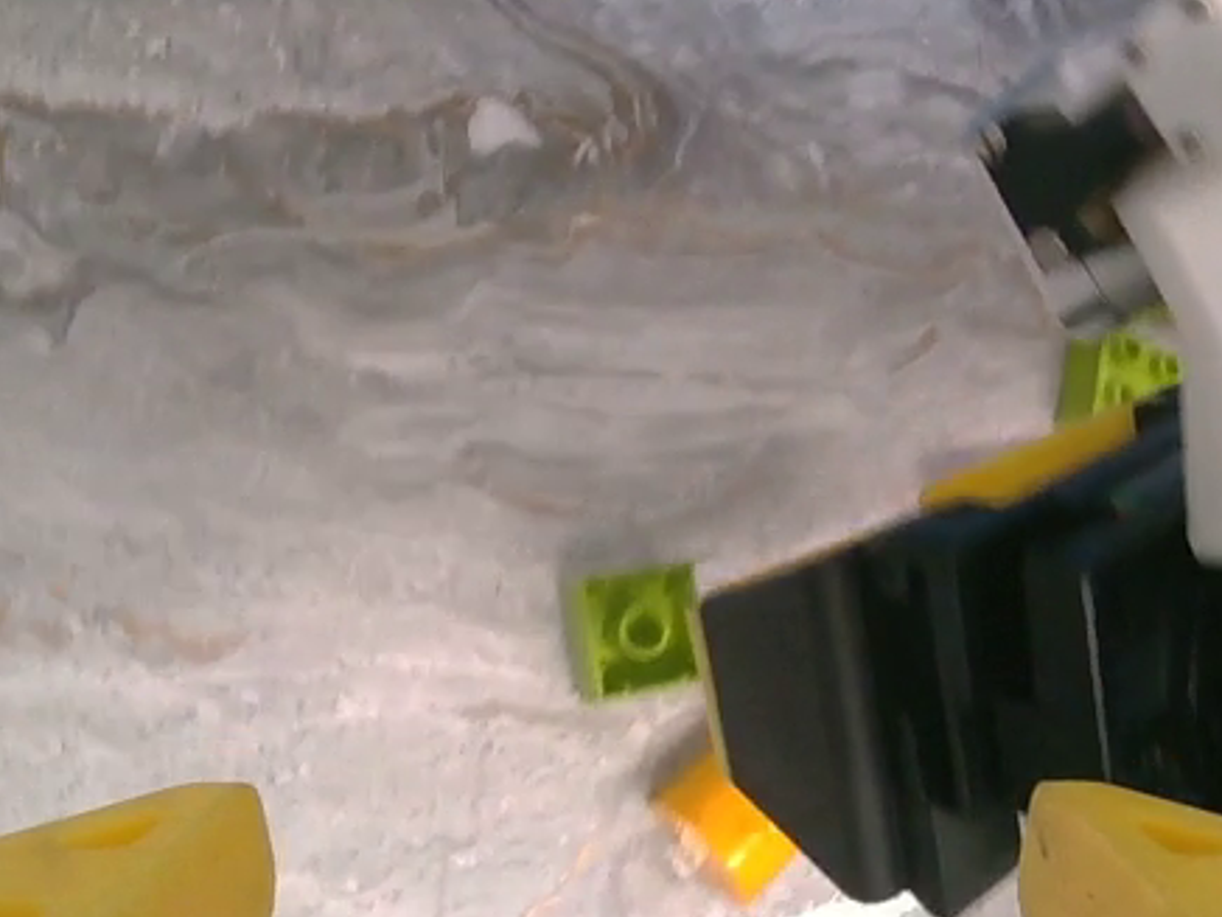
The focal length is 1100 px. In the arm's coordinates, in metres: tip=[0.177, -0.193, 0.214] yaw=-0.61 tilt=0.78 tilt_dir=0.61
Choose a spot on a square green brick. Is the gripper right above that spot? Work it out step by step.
Square green brick: at (632, 623)
Spot straight below the gripper: (385, 776)
Error right in the image: about 0.058 m
Error up in the image: about 0.039 m
Image right, in the arm's axes = (cos(yaw), sin(yaw)) = (cos(-0.61), sin(-0.61)) = (0.820, -0.573)
Image up, in the arm's axes = (-sin(yaw), cos(yaw)) = (0.573, 0.820)
Move = error right * image right + error up * image up = 0.058 * (0.820, -0.573) + 0.039 * (0.573, 0.820) = (0.070, -0.001) m
Goal = tip + move = (0.177, -0.193) + (0.070, -0.001) = (0.247, -0.194) m
Distance to move = sqrt(0.070^2 + (-0.001)^2) = 0.070 m
Lined up (within 0.02 m)? 0.070 >= 0.02, so no
